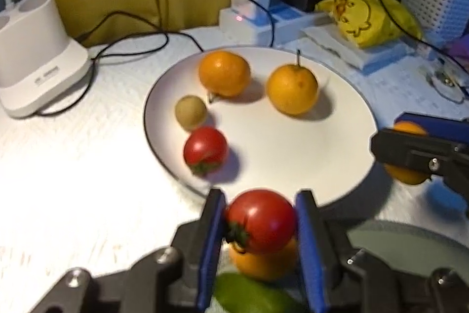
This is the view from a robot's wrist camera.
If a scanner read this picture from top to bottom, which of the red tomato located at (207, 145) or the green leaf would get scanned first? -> The red tomato
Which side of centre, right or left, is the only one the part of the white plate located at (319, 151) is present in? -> Right
